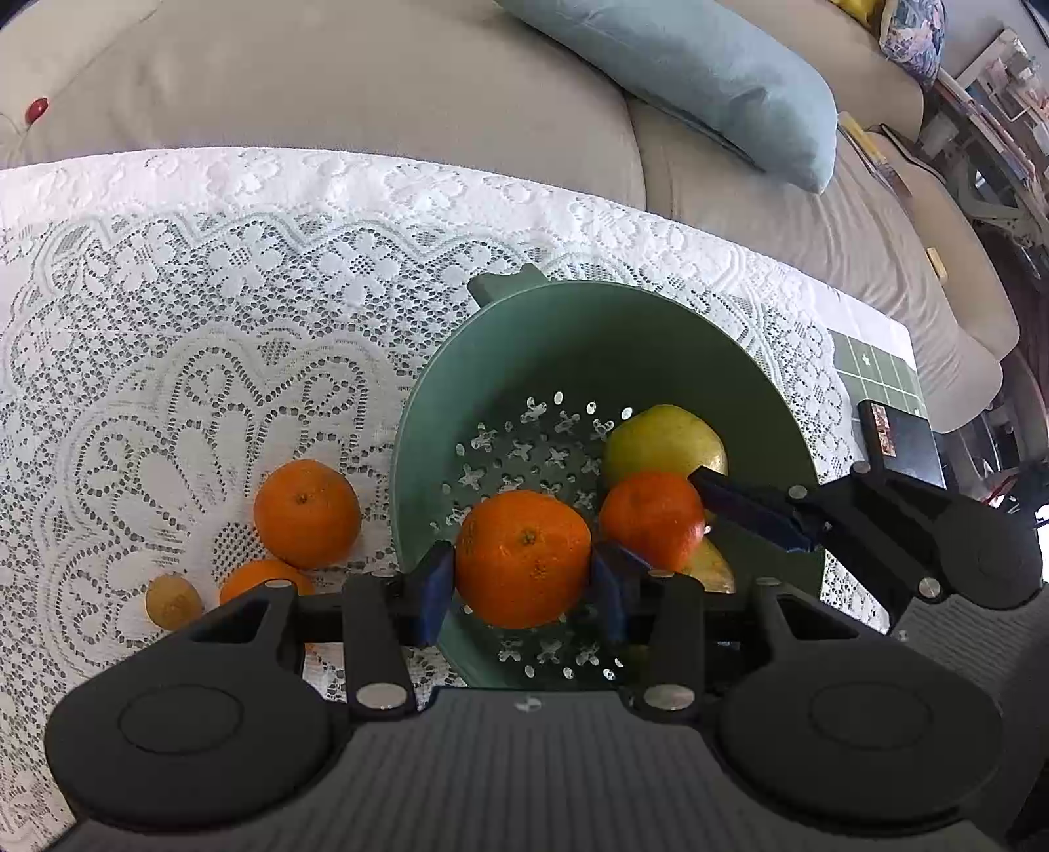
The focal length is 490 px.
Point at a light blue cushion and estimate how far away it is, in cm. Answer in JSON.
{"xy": [701, 63], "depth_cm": 38.6}
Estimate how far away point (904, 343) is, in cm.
47.9
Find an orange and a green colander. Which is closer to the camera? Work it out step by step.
Orange: pixel (522, 548), depth ≈ 13.5 cm
Green colander: pixel (518, 400), depth ≈ 25.7 cm
Comparison: 13.5 < 25.7
Closer to the camera: orange
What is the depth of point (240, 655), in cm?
6.3
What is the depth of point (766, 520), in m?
0.158
